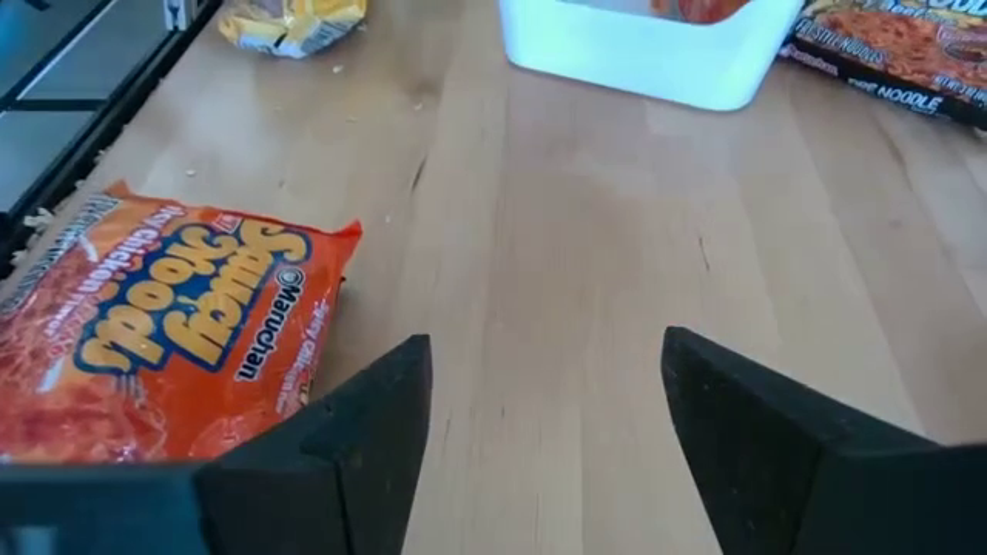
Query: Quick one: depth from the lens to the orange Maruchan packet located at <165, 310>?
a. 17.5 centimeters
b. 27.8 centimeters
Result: a
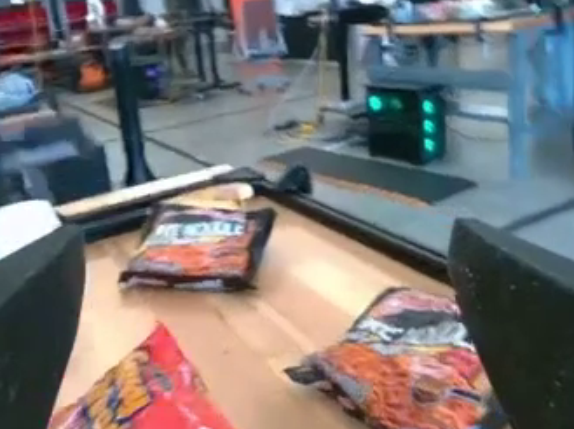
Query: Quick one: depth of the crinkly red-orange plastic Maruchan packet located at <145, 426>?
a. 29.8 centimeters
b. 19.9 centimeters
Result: a
